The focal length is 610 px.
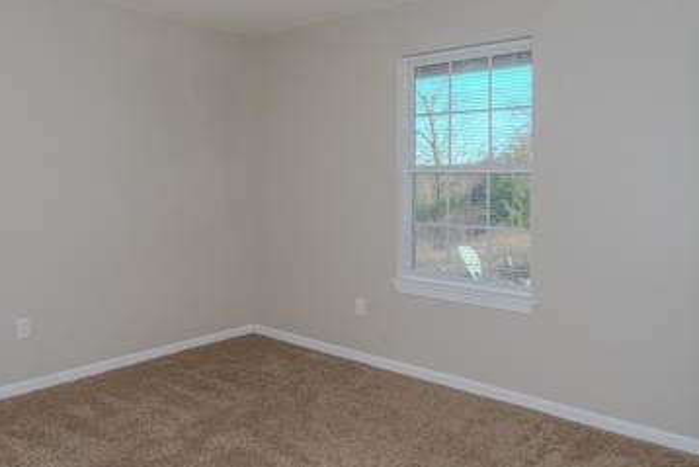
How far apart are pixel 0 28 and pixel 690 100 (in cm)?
378

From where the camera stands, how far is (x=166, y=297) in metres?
4.49

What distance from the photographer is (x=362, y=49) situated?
4.32 metres

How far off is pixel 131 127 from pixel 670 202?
328 cm

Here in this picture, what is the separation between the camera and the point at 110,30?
3.89 metres

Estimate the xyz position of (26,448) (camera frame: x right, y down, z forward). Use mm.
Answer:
(-1596, 1052, 2980)

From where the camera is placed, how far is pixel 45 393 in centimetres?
367

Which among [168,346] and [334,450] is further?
[168,346]

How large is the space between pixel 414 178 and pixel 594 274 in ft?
4.25

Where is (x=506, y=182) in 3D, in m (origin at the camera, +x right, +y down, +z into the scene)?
(0.95, -0.33, 3.88)

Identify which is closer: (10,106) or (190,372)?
(10,106)

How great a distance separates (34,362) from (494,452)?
2.71 m

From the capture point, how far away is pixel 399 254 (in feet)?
14.1

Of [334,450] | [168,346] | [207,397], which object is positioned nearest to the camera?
[334,450]

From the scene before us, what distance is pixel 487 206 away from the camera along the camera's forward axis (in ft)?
13.1

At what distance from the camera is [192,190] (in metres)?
4.59

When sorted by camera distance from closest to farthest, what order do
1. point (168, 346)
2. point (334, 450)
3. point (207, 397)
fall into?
point (334, 450), point (207, 397), point (168, 346)

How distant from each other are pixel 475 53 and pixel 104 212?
8.73 feet

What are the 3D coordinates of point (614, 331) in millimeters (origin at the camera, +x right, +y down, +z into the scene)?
(1376, 494, 3512)

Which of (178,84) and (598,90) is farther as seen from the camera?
(178,84)

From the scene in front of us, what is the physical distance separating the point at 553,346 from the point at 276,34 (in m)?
3.04

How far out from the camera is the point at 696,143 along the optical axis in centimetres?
318

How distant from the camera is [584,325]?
360cm
